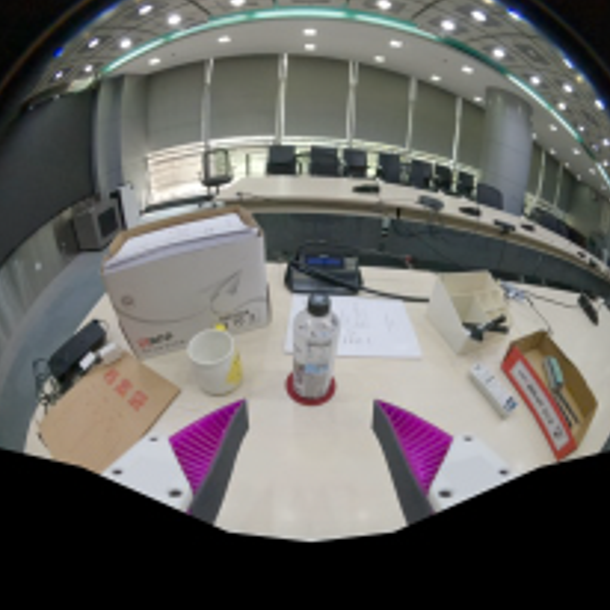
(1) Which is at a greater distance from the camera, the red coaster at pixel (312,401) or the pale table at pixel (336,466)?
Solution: Between the red coaster at pixel (312,401) and the pale table at pixel (336,466), the one lying at greater depth is the red coaster.
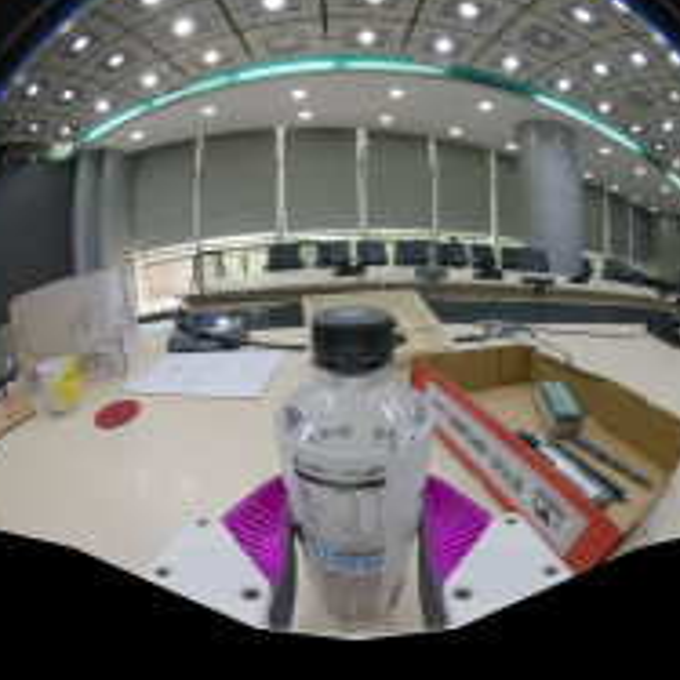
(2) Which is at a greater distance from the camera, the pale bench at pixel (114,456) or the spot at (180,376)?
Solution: Between the pale bench at pixel (114,456) and the spot at (180,376), the one lying at greater depth is the spot at (180,376).
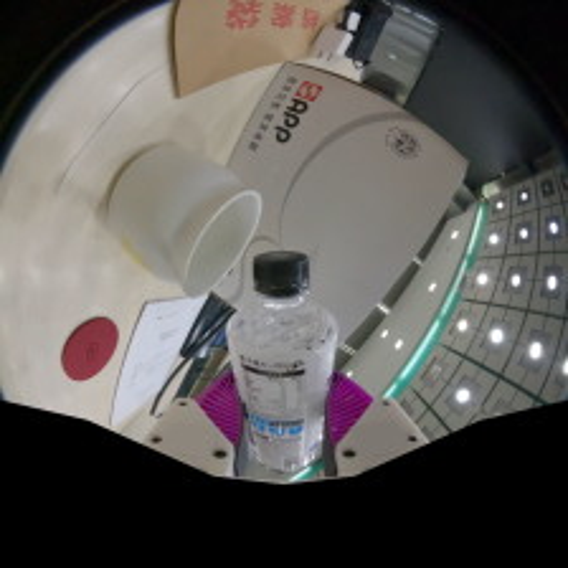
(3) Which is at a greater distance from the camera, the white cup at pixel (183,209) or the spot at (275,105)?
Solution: Between the white cup at pixel (183,209) and the spot at (275,105), the one lying at greater depth is the spot at (275,105).
